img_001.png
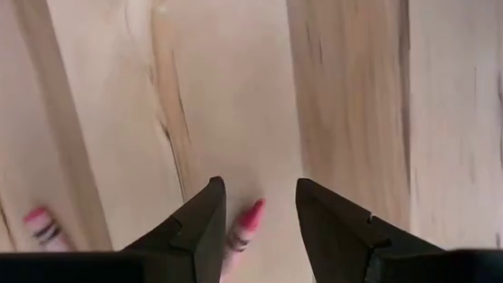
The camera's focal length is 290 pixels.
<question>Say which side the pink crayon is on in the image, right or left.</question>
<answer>left</answer>
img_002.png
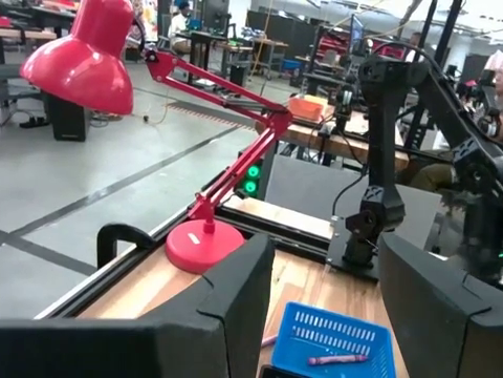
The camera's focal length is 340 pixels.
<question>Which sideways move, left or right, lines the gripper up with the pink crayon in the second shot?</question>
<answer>right</answer>
